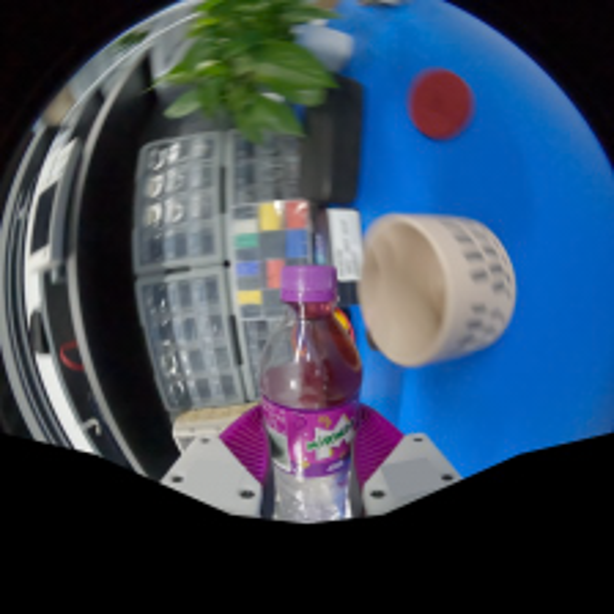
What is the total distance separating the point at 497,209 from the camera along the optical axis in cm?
12.6

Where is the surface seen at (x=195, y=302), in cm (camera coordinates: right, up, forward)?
(-20.0, 0.6, 39.7)

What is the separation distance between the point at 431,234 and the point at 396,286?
0.08 m

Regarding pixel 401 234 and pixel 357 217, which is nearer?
pixel 401 234

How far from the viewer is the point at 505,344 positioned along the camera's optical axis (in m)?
0.14

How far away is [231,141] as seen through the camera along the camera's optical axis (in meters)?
0.37

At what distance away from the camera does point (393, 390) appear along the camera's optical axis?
301 millimetres

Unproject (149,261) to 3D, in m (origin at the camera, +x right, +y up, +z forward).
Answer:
(-0.284, 0.080, 0.356)

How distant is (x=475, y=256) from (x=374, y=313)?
0.295 feet

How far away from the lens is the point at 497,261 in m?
0.11

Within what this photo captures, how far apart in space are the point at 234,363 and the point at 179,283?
0.593 feet

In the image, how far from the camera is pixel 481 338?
0.12 metres

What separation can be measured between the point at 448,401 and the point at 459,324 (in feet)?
0.49

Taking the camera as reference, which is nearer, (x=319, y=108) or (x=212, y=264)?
(x=319, y=108)

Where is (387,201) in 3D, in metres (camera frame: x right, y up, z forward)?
(0.098, 0.128, 0.262)

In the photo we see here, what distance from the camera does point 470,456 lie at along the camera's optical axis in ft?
0.52

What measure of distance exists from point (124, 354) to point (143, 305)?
12.0cm

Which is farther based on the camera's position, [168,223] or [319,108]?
[168,223]

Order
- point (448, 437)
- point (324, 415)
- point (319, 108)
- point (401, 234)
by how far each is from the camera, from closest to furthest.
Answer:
point (324, 415) < point (401, 234) < point (448, 437) < point (319, 108)

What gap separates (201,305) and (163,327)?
0.290 feet

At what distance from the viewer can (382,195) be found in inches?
10.61

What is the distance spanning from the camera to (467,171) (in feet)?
0.47

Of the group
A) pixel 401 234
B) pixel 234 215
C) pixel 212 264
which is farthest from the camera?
pixel 212 264
